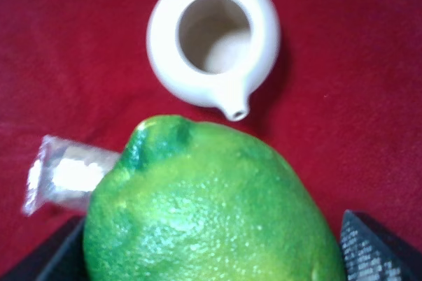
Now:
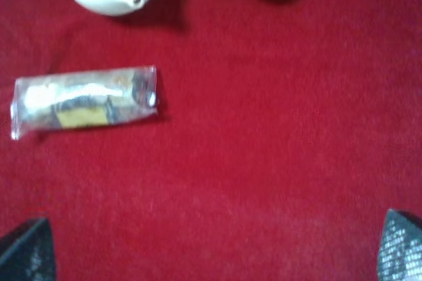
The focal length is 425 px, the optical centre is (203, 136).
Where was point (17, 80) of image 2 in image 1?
[48, 136]
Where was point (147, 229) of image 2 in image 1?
out of view
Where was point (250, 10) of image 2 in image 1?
[346, 140]
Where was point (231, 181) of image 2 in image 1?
out of view
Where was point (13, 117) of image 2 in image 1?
[32, 186]
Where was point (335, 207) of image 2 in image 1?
out of view
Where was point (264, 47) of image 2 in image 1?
[347, 185]
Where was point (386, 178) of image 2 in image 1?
out of view
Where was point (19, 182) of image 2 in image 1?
[13, 253]
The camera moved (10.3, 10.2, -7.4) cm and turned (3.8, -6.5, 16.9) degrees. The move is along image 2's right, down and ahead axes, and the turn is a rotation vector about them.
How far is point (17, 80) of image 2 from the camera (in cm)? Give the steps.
Same point in image 1: (48, 136)
Lens distortion: small
With the camera's turn undone = (48, 136) rotated by (-3.8, 6.5, -16.9) degrees = (110, 200)
Parallax in y = 200 − 80 = 120 px
Pixels from centre = 200 − 136 = 64 px
Depth = (focal length × move down − pixels from centre × move ahead) ÷ parallax = (425 × 10.2 − 64 × (-7.4)) ÷ 120 = (4335 − (-473.6)) ÷ 120 = 4808.6 ÷ 120 = 40.1 cm
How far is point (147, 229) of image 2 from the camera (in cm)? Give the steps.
Same point in image 1: out of view, so can't triangulate
Estimated depth ≈ 40.3 cm
